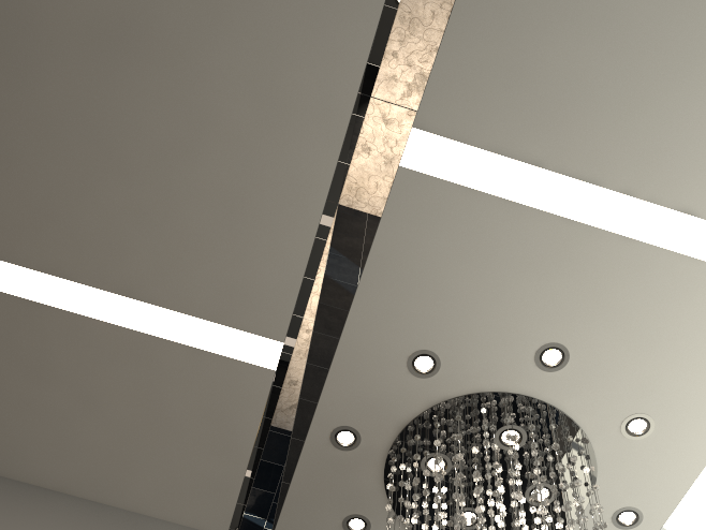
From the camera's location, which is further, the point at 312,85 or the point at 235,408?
the point at 235,408

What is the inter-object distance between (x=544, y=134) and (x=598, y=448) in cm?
195

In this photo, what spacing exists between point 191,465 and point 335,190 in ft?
6.79

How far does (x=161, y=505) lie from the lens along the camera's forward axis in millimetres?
5963

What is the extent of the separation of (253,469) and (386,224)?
1857mm

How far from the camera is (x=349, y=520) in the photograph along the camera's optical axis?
591 centimetres

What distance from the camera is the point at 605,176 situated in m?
4.81

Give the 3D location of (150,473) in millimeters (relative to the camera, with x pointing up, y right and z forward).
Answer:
(-1334, -1317, 5848)

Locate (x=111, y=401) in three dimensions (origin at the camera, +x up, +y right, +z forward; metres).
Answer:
(-0.83, -1.49, 5.61)

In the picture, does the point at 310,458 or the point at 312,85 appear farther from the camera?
the point at 310,458

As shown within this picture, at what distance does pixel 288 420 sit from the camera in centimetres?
558

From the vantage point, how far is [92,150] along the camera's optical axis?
194 inches

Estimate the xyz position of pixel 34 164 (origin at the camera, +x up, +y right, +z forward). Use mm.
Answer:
(508, -1655, 4973)

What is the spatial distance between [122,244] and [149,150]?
0.56 metres

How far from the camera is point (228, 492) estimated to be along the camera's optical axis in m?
5.87

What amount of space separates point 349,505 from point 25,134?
2904mm

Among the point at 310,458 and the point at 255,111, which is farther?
the point at 310,458

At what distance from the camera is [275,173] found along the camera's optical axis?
4.91 metres

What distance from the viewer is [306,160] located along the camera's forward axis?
4.87 metres

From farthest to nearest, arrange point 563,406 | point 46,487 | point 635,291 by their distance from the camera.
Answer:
point 46,487
point 563,406
point 635,291

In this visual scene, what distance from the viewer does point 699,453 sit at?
18.0 feet

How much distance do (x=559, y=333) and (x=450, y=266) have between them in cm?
73

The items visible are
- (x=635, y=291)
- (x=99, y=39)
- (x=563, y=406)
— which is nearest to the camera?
(x=99, y=39)
